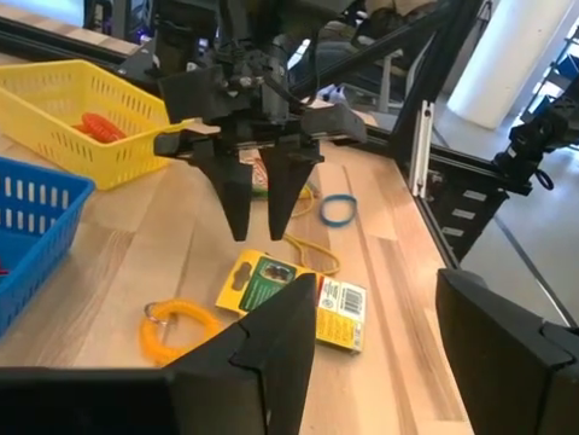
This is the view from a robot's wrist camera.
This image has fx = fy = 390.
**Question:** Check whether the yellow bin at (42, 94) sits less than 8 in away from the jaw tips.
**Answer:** nope

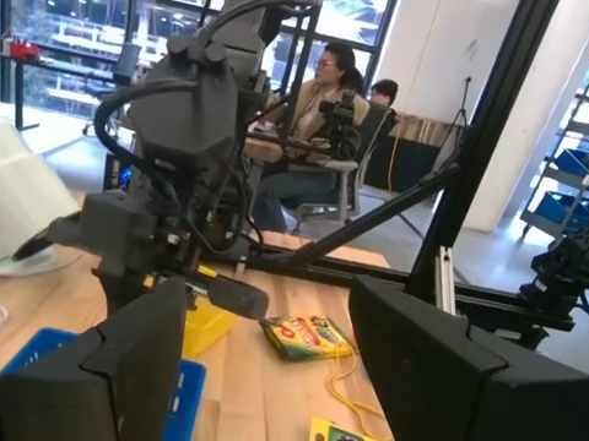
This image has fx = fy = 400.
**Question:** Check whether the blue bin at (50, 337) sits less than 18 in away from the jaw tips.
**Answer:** yep

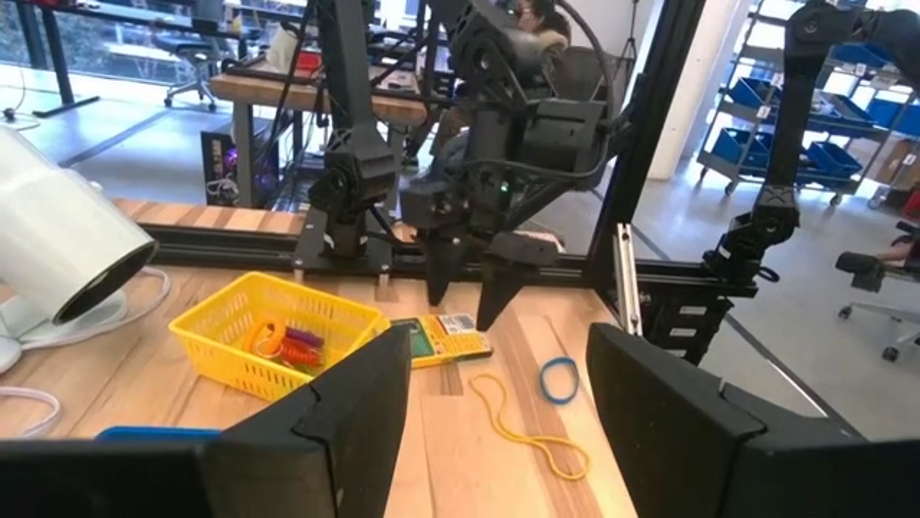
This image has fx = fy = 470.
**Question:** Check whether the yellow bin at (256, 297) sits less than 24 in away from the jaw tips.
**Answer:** yep

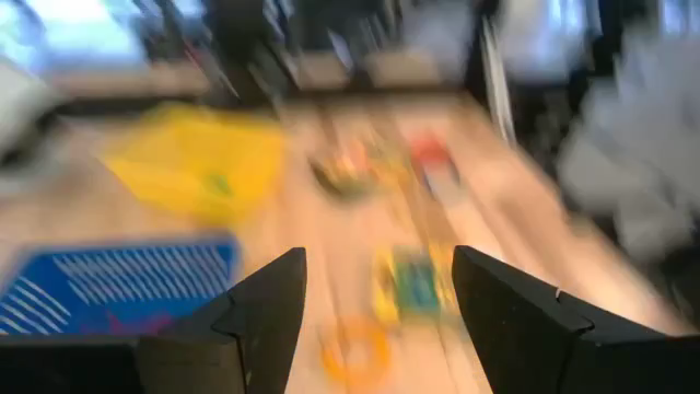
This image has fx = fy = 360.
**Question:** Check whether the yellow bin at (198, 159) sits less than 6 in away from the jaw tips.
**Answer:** nope

